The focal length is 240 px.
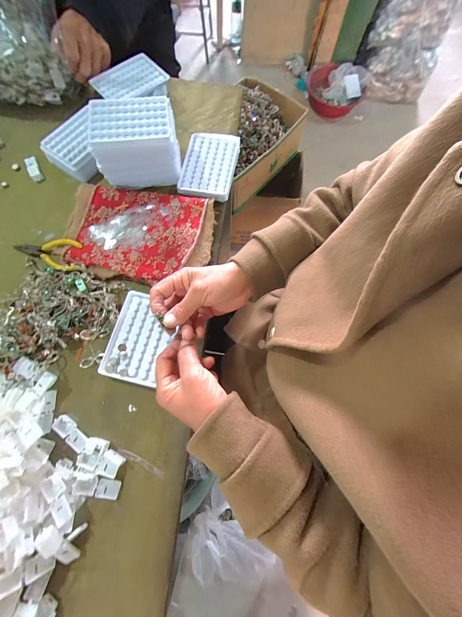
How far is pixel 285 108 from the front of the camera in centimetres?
84.6

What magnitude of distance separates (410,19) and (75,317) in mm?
1893

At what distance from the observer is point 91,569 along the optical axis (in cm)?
28.9

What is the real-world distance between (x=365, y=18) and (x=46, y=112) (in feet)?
5.270

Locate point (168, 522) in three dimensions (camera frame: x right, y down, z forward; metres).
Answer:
(-0.080, 0.273, 0.306)

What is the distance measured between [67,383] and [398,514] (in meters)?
0.399

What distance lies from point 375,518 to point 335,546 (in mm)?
92

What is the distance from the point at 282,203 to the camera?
0.943 m

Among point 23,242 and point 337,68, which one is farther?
point 337,68

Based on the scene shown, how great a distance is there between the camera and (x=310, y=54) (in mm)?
1358

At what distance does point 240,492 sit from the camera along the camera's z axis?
21.4 cm

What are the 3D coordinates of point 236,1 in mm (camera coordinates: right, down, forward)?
(31, -1773, 1373)

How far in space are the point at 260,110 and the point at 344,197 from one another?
732mm

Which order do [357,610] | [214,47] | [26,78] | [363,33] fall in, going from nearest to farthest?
[357,610]
[26,78]
[363,33]
[214,47]

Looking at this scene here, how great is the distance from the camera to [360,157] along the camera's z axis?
4.853 ft

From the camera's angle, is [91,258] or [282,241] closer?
[282,241]

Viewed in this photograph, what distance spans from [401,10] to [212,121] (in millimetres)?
1424

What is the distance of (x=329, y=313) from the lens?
22.9 centimetres

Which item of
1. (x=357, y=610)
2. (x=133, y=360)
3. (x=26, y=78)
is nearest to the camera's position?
(x=357, y=610)

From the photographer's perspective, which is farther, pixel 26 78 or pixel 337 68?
pixel 337 68

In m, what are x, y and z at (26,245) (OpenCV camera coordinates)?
(-0.349, -0.109, 0.410)

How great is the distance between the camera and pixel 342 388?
7.94 inches

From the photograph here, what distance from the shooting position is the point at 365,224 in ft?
0.671
